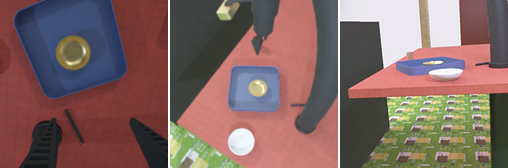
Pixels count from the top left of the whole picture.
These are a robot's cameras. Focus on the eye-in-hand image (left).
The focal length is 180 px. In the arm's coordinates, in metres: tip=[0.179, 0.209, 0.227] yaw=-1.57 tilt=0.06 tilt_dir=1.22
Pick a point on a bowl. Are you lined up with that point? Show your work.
Bowl: at (73, 53)
Going straight down, the gripper lands at: (80, 54)
Gap right in the picture ≈ -0.017 m
Gap up in the picture ≈ 0.002 m
Picture right, in the arm's axes = (cos(yaw), sin(yaw)) = (cos(-1.57), sin(-1.57)) = (0.001, -1.000)
Picture up, in the arm's axes = (-sin(yaw), cos(yaw)) = (1.000, 0.001)
Move = gap right · picture right + gap up · picture up = -0.017 · (0.001, -1.000) + 0.002 · (1.000, 0.001) = (0.002, 0.017) m
Target = tip + move = (0.179, 0.209) + (0.002, 0.017) = (0.181, 0.226) m
Length of the move = √(0.002² + 0.017²) = 0.017 m
Lined up (within 0.02 m)? 0.017 < 0.02, so yes
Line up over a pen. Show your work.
Pen: at (74, 126)
Going straight down, the gripper lands at: (80, 54)
Gap right in the picture ≈ -0.008 m
Gap up in the picture ≈ -0.210 m
Picture right, in the arm's axes = (cos(yaw), sin(yaw)) = (cos(-1.57), sin(-1.57)) = (0.001, -1.000)
Picture up, in the arm's axes = (-sin(yaw), cos(yaw)) = (1.000, 0.001)
Move = gap right · picture right + gap up · picture up = -0.008 · (0.001, -1.000) + (-0.210) · (1.000, 0.001) = (-0.210, 0.008) m
Target = tip + move = (0.179, 0.209) + (-0.210, 0.008) = (-0.031, 0.217) m
Length of the move = √((-0.210)² + 0.008²) = 0.210 m
Lined up before the move (within 0.02 m)? 0.210 ≥ 0.02, so no
